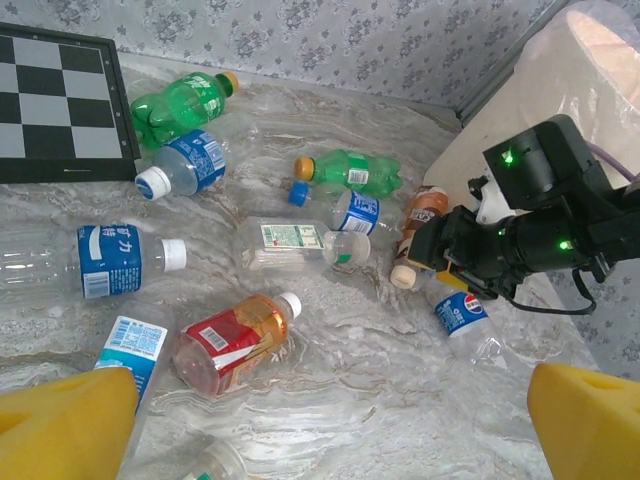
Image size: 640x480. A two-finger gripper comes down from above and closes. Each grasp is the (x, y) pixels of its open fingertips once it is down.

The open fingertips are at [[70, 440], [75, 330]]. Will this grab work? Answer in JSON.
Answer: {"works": false, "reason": "misses"}

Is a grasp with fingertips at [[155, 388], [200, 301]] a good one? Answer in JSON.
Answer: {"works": false, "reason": "finger_hits_object"}

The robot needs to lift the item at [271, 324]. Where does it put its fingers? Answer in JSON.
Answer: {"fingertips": [[200, 308], [210, 410]]}

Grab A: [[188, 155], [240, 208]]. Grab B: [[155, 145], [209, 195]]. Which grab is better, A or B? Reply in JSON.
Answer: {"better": "B", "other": "finger_hits_object"}

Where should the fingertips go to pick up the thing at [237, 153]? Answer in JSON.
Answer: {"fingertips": [[184, 131], [238, 177]]}

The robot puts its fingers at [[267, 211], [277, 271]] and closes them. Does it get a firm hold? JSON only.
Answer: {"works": true}

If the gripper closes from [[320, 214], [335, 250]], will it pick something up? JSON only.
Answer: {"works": false, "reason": "misses"}

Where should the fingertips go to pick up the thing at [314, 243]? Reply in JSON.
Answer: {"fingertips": [[270, 212], [287, 268]]}

